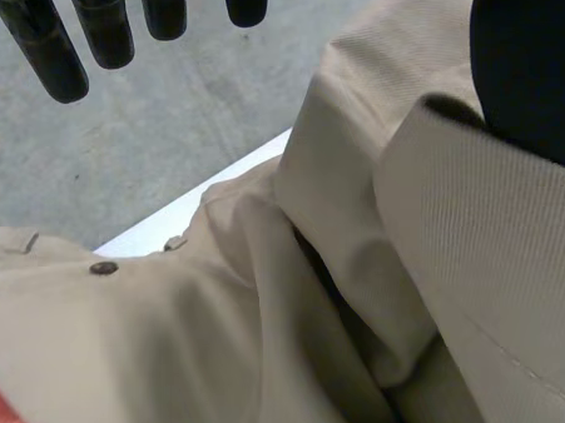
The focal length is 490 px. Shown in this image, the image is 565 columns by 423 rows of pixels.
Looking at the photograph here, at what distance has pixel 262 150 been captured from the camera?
74.4cm

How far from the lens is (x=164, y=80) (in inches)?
26.61

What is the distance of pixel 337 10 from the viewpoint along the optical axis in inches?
30.35

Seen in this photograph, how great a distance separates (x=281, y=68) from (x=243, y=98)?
7.6cm

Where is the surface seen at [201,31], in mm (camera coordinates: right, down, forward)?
(-115, -253, 684)

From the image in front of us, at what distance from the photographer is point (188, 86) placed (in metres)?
0.69

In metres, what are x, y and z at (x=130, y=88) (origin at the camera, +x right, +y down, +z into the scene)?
(-0.206, -0.168, 0.659)

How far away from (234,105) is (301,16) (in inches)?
6.74

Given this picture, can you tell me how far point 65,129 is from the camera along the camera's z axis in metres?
0.63

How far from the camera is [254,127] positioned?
75.2cm

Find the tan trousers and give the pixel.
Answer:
(272, 383)

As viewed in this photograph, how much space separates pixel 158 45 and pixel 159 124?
4.20 inches

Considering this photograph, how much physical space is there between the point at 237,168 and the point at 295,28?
0.23 metres

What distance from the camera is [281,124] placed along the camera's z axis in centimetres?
77.1

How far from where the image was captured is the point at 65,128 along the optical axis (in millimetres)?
632
